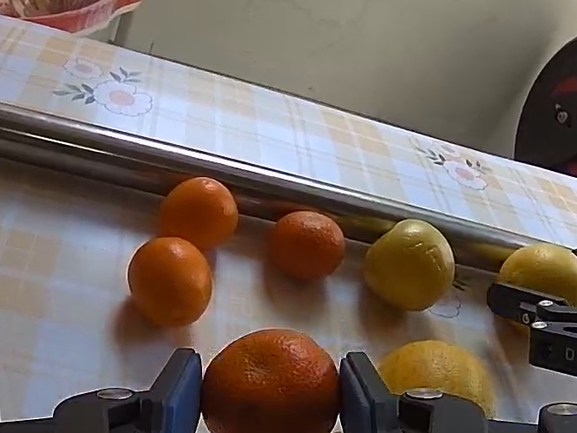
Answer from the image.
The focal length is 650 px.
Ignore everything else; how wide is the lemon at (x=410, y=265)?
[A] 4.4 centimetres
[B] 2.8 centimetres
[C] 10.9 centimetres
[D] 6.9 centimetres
A
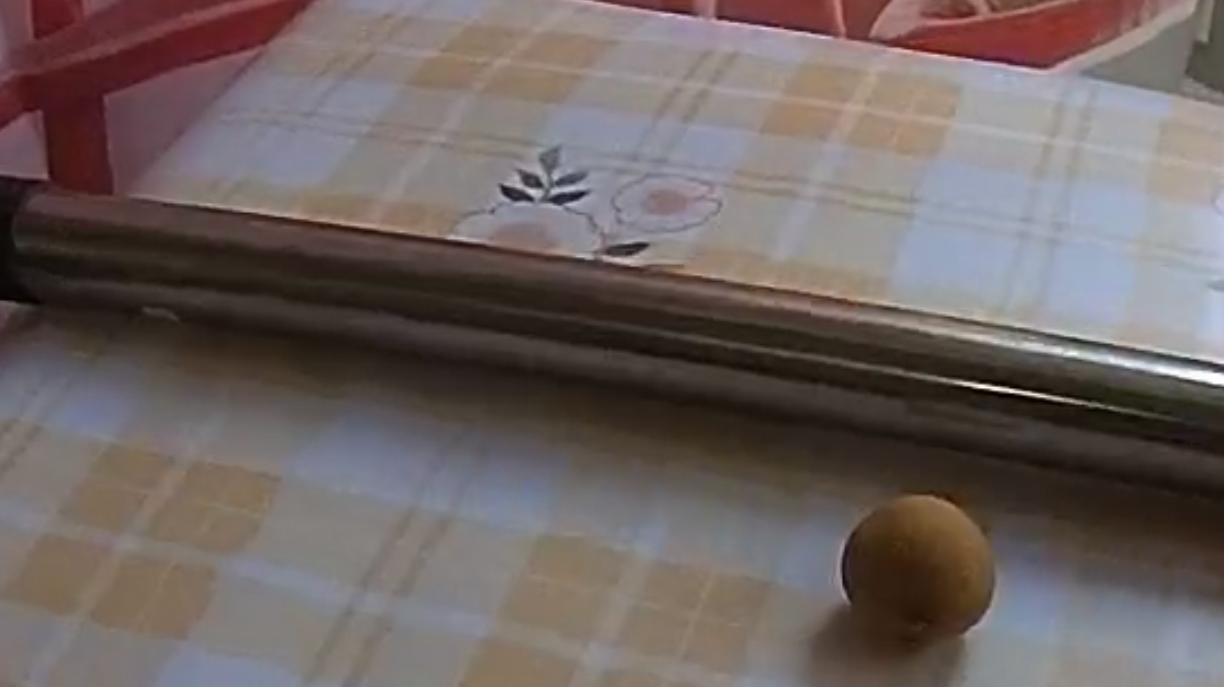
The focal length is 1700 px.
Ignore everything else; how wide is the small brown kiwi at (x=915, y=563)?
2.8 centimetres
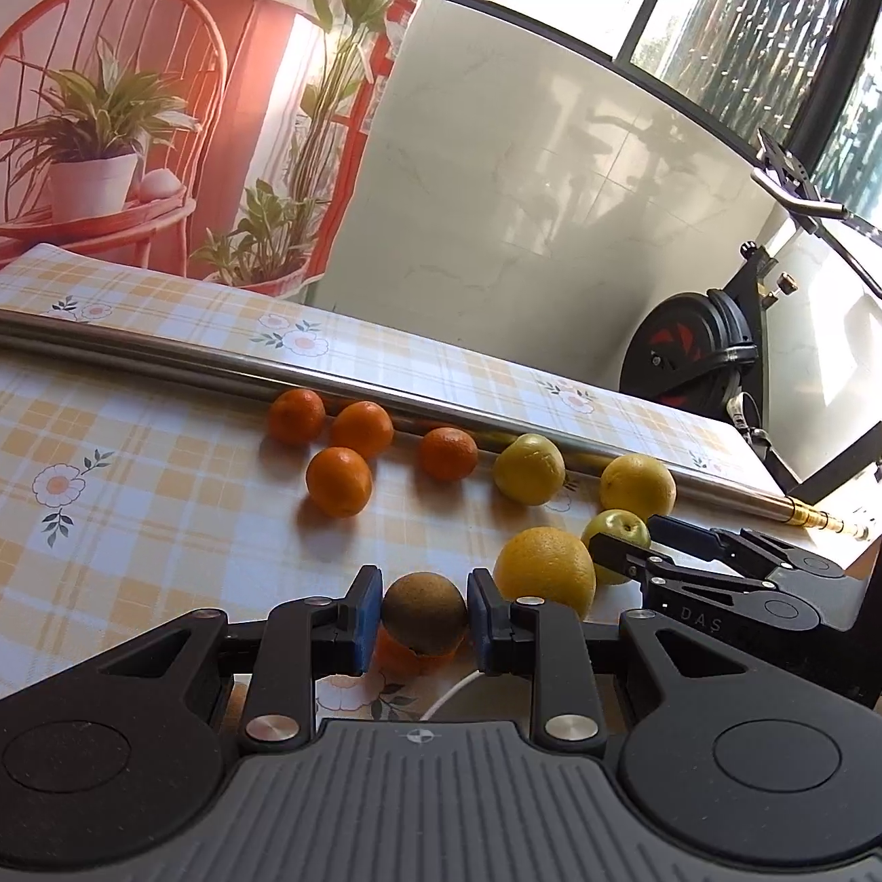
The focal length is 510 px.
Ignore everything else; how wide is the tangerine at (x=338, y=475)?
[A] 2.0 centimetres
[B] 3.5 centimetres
B
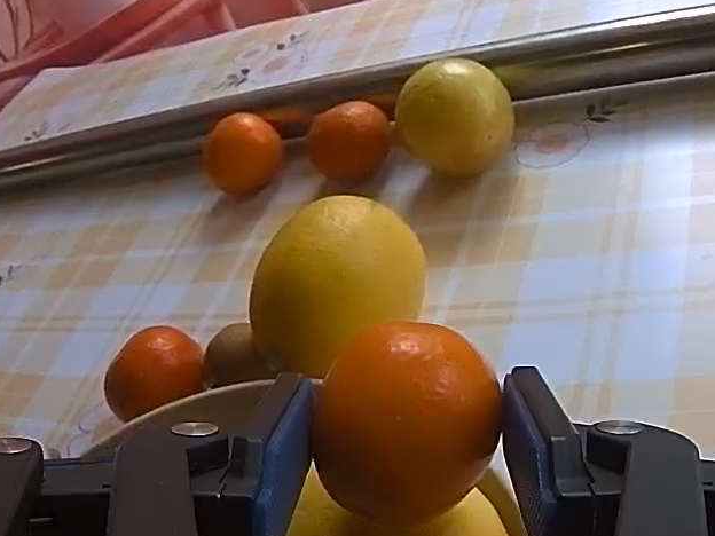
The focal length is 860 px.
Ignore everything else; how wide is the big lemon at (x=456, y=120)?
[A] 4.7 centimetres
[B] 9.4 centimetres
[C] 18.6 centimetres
A
